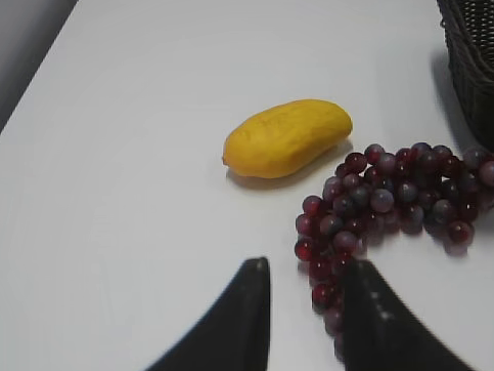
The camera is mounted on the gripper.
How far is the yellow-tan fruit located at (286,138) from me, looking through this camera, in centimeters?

42.0 cm

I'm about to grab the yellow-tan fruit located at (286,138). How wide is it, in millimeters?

61 mm

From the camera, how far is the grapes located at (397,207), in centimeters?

40.0 cm

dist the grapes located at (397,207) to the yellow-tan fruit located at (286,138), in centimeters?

10.6 cm

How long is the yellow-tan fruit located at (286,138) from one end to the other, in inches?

4.8 in

